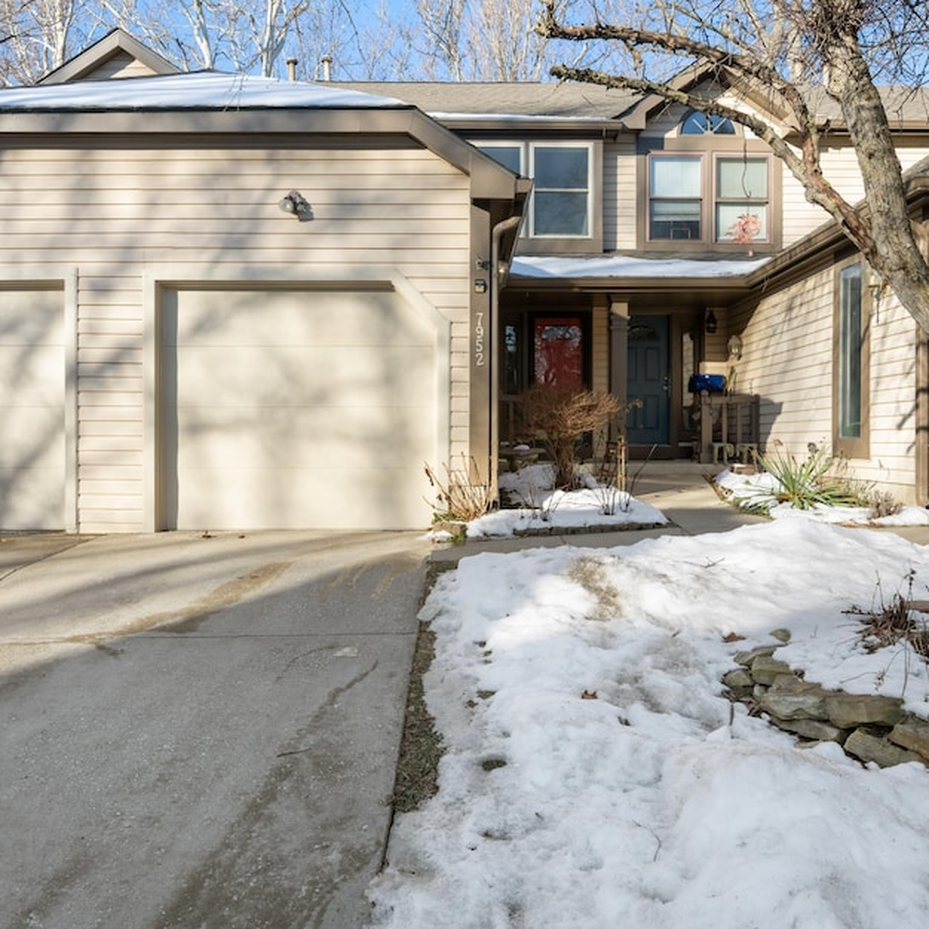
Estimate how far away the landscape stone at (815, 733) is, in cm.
323.0
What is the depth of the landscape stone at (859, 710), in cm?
318.0
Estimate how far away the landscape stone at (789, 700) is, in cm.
335.3
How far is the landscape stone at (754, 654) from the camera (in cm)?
381.2
